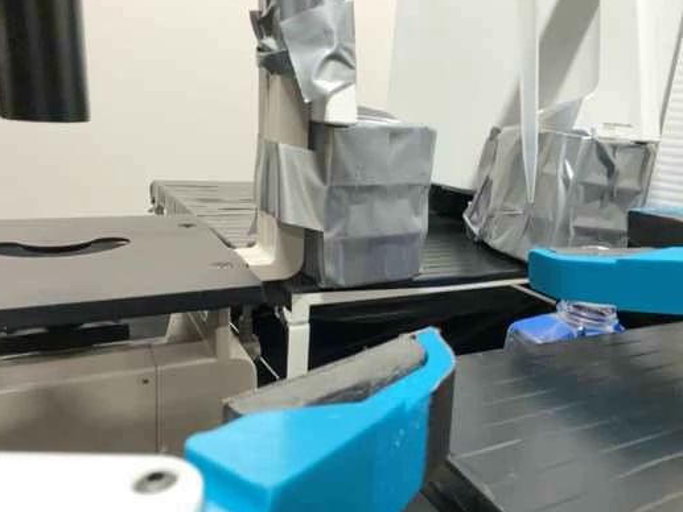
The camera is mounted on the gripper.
[request] Would you say the bottle seen at [575, 321] sits under 10 inches away from the camera?
[reply] nope
[request] Along the viewing direction, how far away is the point at [595, 308]? Answer in inches.
[reply] 14.7 inches
[request] Of the point at [559, 498] and the point at [61, 331], which lies nearer to the camera?
[reply] the point at [559, 498]
[request] Tell me the distance from the viewpoint to the point at [681, 145]. Answer in inches.
[reply] 19.0 inches
